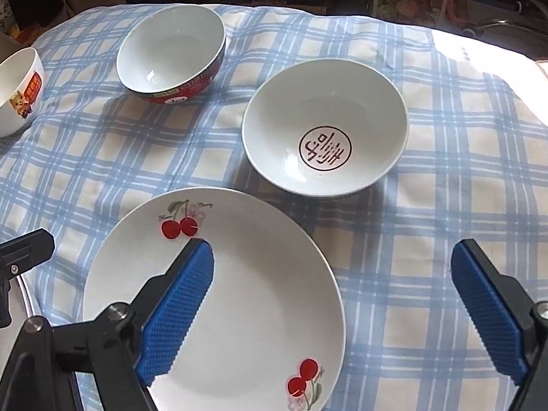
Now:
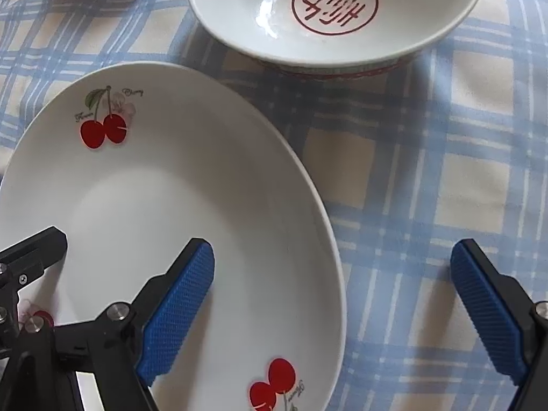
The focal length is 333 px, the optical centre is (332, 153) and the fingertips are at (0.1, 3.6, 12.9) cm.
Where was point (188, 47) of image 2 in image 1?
[236, 177]
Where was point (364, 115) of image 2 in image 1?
[346, 217]
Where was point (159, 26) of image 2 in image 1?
[212, 160]
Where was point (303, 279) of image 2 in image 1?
[318, 308]
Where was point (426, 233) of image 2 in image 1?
[386, 280]
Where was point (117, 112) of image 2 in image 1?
[191, 216]
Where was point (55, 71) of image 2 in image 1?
[126, 181]
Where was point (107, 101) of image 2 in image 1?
[184, 209]
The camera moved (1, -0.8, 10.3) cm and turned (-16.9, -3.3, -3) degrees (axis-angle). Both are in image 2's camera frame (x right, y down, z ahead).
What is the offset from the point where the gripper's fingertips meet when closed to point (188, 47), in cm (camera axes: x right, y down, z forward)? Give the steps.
Same point in image 1: (236, 177)
Lens distortion: too large to triangulate
Depth ≈ 14.1 cm
Right of the camera ≈ -6.8 cm
Down from the camera ≈ -5.0 cm
From the fingertips = (right, down, depth) - fingertips = (-6.8, -5.0, 14.1) - (0.1, 3.6, 12.9) = (-6.9, -8.6, 1.2) cm
Would the fingertips close on that exact spot? no
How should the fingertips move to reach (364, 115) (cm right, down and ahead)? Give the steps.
Same point in image 1: (346, 217)
Lens distortion: small
Corrected for the turn = (346, 217) rotated by (16.9, 3.3, 3) degrees = (364, 119)
Parallax in y = 119 - 115 = 4 px, too small to triangulate
Depth ≈ 13.7 cm
Right of the camera = (x - centre x) * depth / focal length = (364 - 332) * 13.7 / 333 = 1.3 cm
Down from the camera = (y - centre y) * depth / focal length = (115 - 153) * 13.7 / 333 = -1.6 cm
From the fingertips = (right, down, depth) - fingertips = (1.3, -1.6, 13.7) - (0.1, 3.6, 12.9) = (1.2, -5.2, 0.8) cm
Would the fingertips close on that exact spot? no
